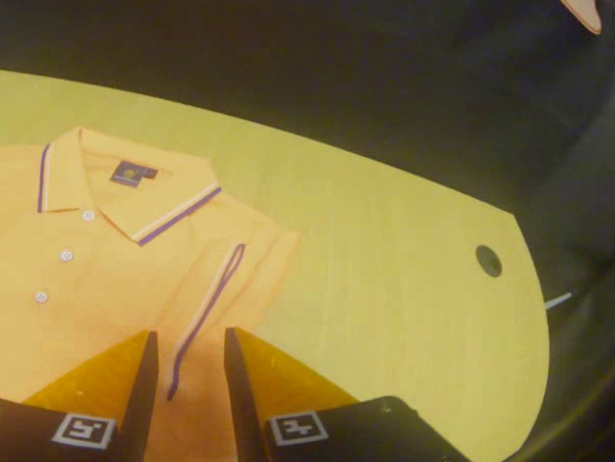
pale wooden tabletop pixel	(382, 268)
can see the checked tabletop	N
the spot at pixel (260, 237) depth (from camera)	28.7 cm
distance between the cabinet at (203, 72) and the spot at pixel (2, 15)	can't see any cabinet
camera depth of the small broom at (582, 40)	not visible
